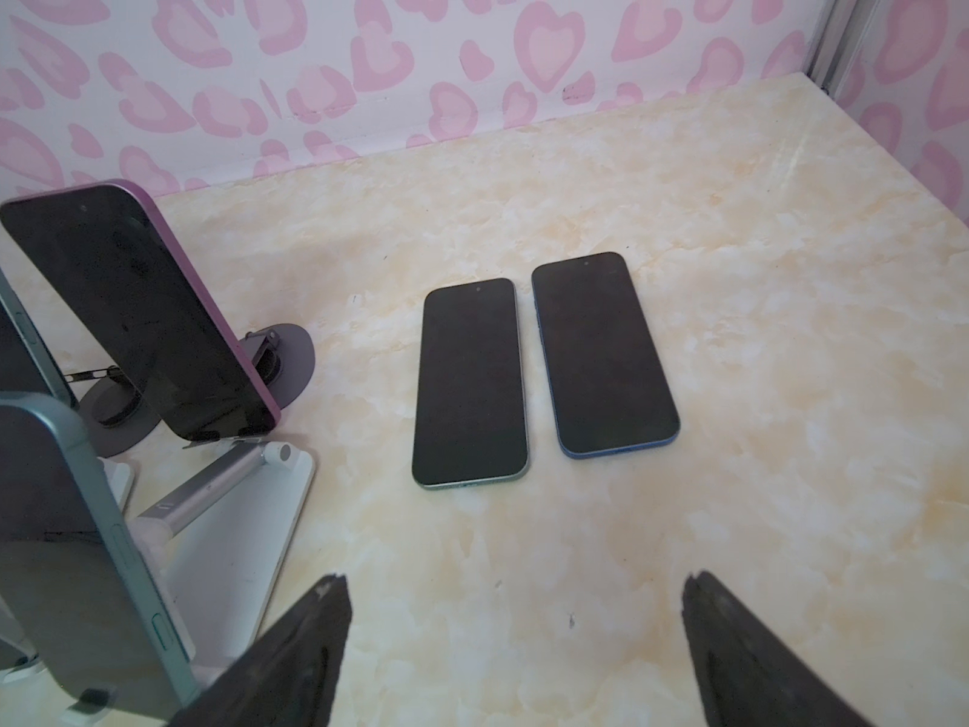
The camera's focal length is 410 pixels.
**Question:** If a sideways scanning beam hits the back phone located at (x=469, y=407) after the purple phone located at (x=94, y=233), is it travelling toward the right or left?
**Answer:** right

**Question:** From the viewpoint of someone facing the lens, which side is the purple phone located at (x=94, y=233) on when compared to the back phone located at (x=469, y=407), right or left?
**Answer:** right

**Question:** Would rotating the camera to the right push the teal phone located at (x=86, y=592) further from the centre of view?
**Answer:** yes

